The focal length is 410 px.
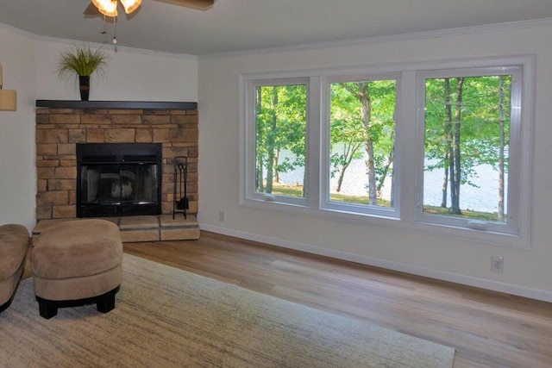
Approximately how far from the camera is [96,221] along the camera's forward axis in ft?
11.0

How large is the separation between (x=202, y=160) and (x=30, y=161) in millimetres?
1924

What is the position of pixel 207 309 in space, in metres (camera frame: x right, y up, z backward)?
(-0.49, -0.91, -2.96)

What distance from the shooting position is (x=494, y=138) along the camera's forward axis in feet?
11.4

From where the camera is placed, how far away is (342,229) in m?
4.25

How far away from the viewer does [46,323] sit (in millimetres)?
2717

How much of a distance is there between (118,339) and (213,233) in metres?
2.70

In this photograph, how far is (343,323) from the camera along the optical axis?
110 inches

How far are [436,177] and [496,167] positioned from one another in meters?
0.49

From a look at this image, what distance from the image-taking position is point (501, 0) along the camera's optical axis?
2770 mm

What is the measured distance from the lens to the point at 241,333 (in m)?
2.63

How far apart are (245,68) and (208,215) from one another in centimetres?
189

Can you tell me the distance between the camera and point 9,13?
11.6ft

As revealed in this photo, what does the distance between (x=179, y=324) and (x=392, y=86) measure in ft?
9.31

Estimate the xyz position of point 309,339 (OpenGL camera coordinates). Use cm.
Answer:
(21, -97, -258)

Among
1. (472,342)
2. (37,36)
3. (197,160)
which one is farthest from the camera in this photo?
(197,160)

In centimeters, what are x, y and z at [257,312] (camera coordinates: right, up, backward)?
(-13, -91, -293)

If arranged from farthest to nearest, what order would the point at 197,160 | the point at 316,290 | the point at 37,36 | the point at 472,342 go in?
1. the point at 197,160
2. the point at 37,36
3. the point at 316,290
4. the point at 472,342

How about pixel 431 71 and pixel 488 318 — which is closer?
pixel 488 318

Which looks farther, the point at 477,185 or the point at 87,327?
the point at 477,185

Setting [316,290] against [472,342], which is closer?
[472,342]

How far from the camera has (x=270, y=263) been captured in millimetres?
4062

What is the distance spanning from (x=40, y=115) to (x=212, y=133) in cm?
195
